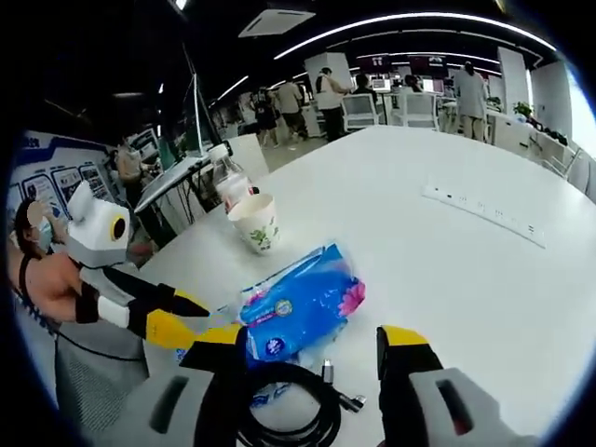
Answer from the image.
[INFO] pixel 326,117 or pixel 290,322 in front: Pixel 290,322.
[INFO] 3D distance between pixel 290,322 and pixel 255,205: 0.198 metres.
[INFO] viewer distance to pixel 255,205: 0.311 metres.
